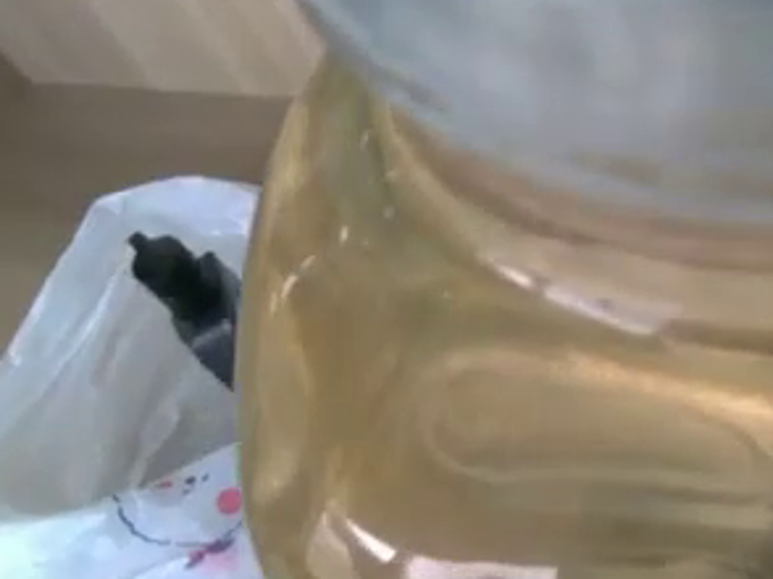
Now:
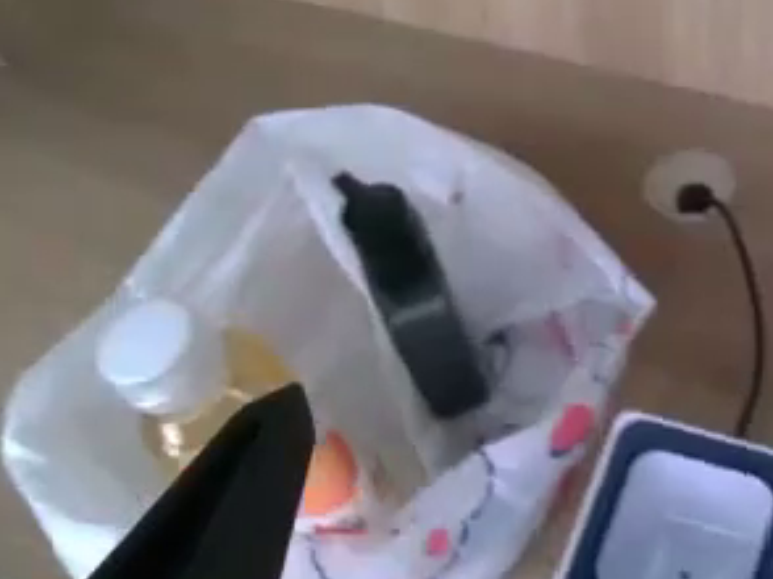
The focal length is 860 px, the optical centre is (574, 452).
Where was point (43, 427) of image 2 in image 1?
out of view
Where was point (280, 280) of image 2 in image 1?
[139, 331]
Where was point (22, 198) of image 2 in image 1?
out of view
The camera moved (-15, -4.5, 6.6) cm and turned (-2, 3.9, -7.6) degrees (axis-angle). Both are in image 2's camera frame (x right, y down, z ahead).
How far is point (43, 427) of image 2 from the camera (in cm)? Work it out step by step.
Same point in image 1: out of view, so can't triangulate
Depth ≈ 41.0 cm
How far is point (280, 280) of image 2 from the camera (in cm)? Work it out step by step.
Same point in image 1: (139, 331)
Lens distortion: small
Corrected for the turn = (139, 331) rotated by (2, -3.9, 7.6) degrees = (83, 232)
Parallax in x = 83 − 280 = -197 px
Pixels from centre = 83 − 574 = -491 px
Depth = (focal length × move right − pixels from centre × move ahead) ÷ parallax = (860 × (-15) − (-491) × 6.6) ÷ (-197) = (-12900 − (-3240.6)) ÷ (-197) = -9659.4 ÷ (-197) = 49.0 cm
